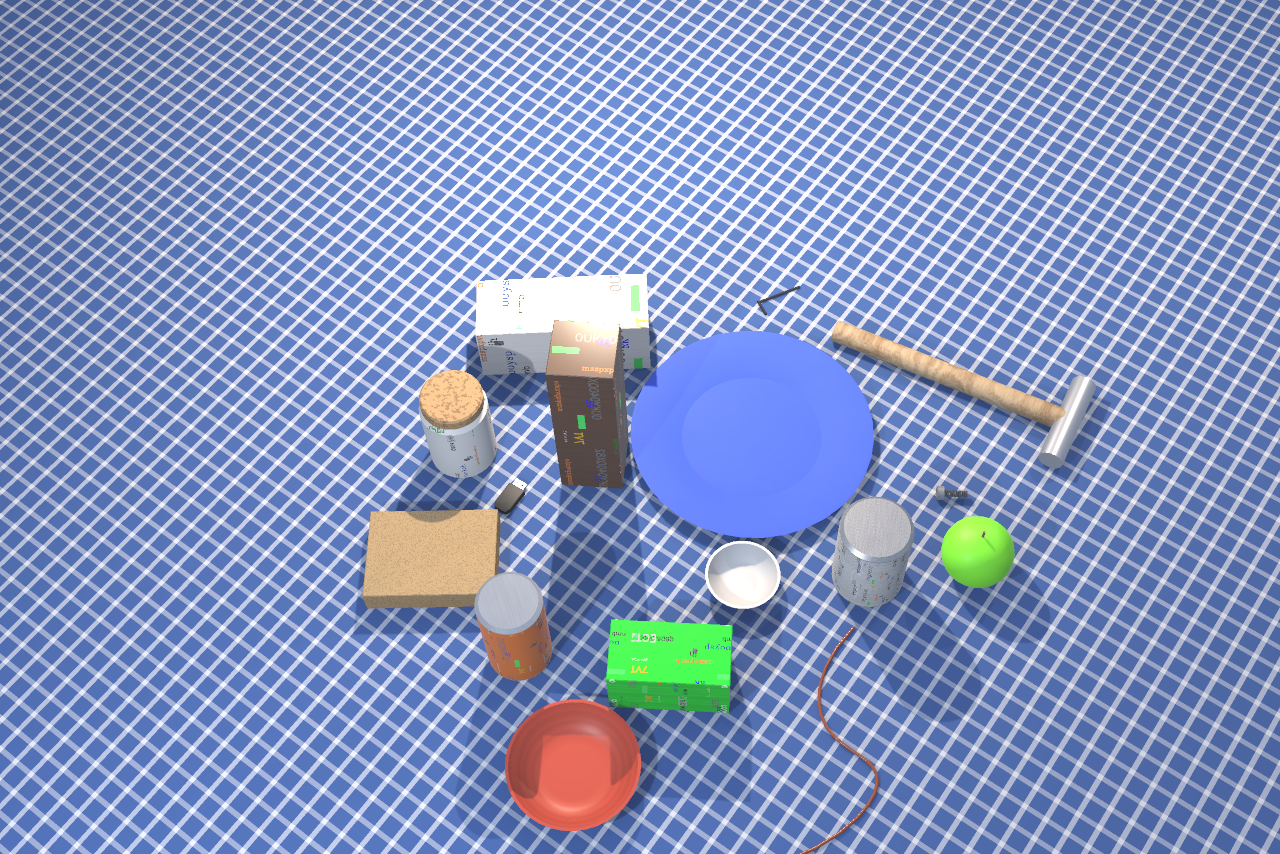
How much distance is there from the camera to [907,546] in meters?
1.530

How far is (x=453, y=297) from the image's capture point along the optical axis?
1.841 m

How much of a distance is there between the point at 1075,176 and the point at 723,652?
2.608 ft

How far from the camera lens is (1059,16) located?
80.73 inches

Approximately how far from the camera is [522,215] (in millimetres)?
1902

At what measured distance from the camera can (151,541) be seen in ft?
5.518

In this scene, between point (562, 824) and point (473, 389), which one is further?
point (473, 389)

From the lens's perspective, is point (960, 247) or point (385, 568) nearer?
point (385, 568)

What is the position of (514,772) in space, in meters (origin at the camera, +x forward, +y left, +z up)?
(1.515, 0.122, -0.335)

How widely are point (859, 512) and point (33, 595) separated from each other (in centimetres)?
87.1

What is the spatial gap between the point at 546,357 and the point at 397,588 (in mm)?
319

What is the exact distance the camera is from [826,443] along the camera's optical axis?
5.621ft

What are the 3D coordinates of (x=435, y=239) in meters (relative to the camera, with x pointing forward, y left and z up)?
(1.887, 0.247, 0.227)

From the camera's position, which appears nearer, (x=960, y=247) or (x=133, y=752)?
(x=133, y=752)

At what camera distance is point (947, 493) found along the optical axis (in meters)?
1.671

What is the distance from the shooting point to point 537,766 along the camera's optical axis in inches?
60.32

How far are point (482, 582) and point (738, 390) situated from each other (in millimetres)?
369
